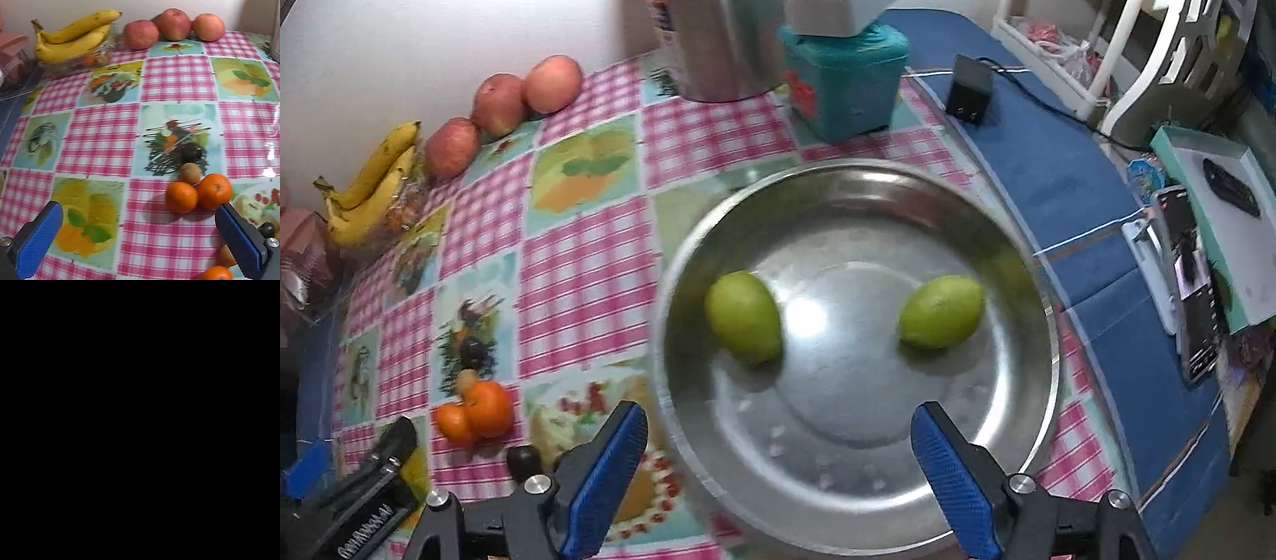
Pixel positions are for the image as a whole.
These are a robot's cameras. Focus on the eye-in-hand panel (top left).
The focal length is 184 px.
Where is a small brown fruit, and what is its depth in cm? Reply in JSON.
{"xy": [190, 173], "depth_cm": 19.8}
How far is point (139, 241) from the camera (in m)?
0.19
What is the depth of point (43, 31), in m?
0.33
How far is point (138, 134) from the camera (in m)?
0.26
